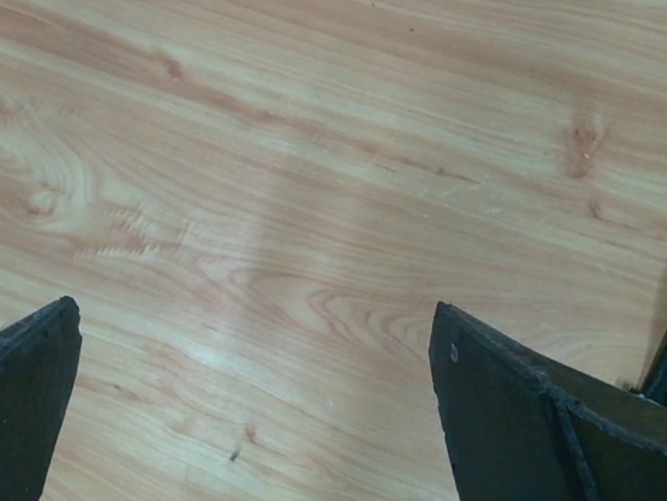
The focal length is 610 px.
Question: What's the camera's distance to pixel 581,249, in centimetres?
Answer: 31.7 centimetres.

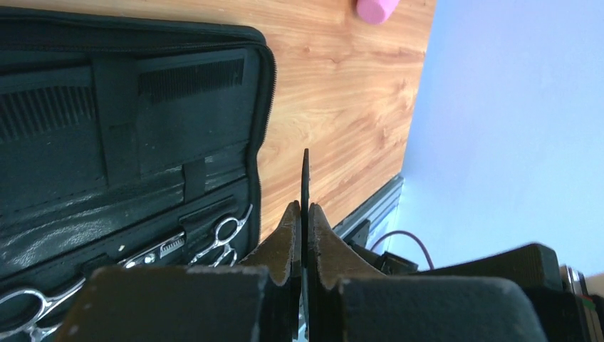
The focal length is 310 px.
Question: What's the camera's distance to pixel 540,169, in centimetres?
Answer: 58.6 centimetres.

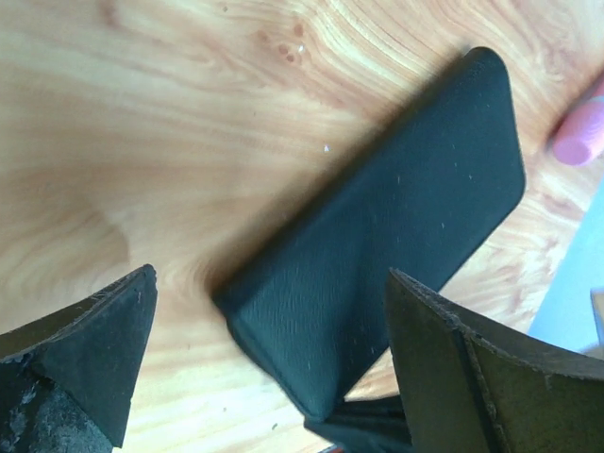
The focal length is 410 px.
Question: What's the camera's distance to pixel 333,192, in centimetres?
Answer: 20.9 centimetres.

